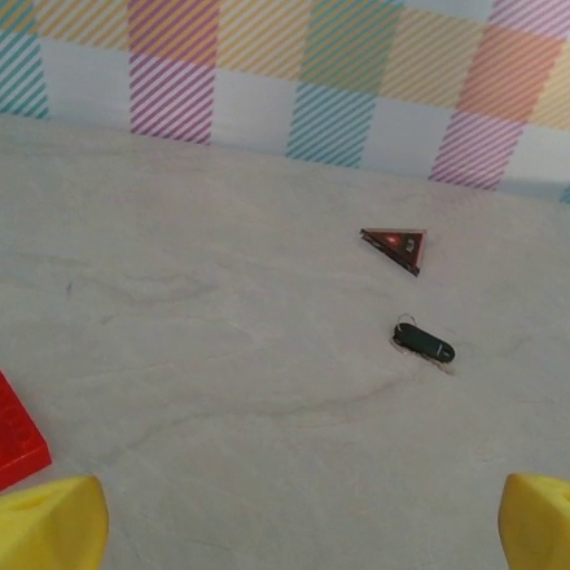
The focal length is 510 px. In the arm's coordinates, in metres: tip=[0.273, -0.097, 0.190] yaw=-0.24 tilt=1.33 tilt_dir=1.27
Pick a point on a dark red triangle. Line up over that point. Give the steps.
Dark red triangle: pixel (394, 245)
Going straight down, the gripper lands: below the picture
Error right in the picture: about 0.124 m
Error up in the picture: about 0.348 m
Picture right, in the arm's axes = (cos(yaw), sin(yaw)) = (cos(-0.24), sin(-0.24)) = (0.971, -0.238)
Picture up, in the arm's axes = (-sin(yaw), cos(yaw)) = (0.238, 0.971)
Move = error right * picture right + error up * picture up = 0.124 * (0.971, -0.238) + 0.348 * (0.238, 0.971) = (0.203, 0.308) m
New position = tip + move = (0.273, -0.097) + (0.203, 0.308) = (0.476, 0.211) m
Length of the move = sqrt(0.203^2 + 0.308^2) = 0.369 m
Already lined up (within 0.02 m)? 0.369 >= 0.02, so no
